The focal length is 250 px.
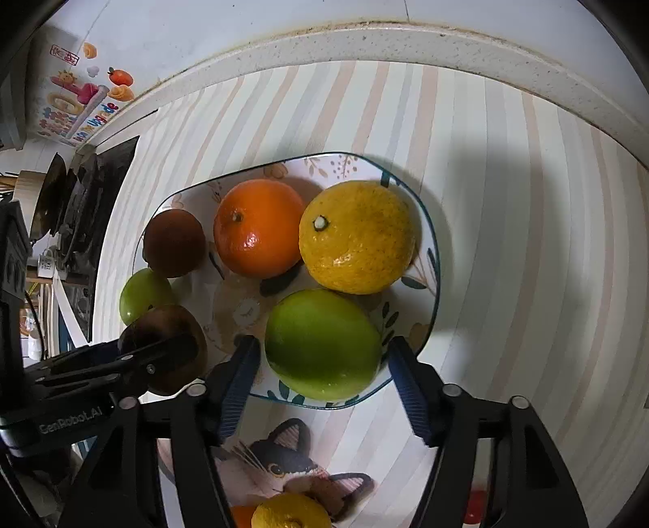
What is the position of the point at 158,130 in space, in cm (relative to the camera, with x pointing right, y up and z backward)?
(-26.1, 23.1, -28.7)

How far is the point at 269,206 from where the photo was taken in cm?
12.9

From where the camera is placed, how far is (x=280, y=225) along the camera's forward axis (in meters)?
0.129

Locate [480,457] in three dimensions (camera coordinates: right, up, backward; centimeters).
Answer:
(11.1, -12.7, -11.6)

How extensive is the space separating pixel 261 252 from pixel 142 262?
22.1 cm

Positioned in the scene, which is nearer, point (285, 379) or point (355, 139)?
point (285, 379)

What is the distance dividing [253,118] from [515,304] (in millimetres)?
276

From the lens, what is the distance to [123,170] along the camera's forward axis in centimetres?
31.6

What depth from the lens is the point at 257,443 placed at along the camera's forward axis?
0.568ft

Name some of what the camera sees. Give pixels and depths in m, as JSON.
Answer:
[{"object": "green fruit", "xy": [323, 343], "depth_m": 0.101}]

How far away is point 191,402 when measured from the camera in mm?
63

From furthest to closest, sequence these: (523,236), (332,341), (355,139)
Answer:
1. (355,139)
2. (523,236)
3. (332,341)

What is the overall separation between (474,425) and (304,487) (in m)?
0.179

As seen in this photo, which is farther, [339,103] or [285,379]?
[339,103]

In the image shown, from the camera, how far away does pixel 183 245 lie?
16.4 cm

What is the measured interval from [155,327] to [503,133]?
0.910 ft

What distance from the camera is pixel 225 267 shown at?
7.48 inches

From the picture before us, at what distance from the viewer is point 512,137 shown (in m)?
0.130
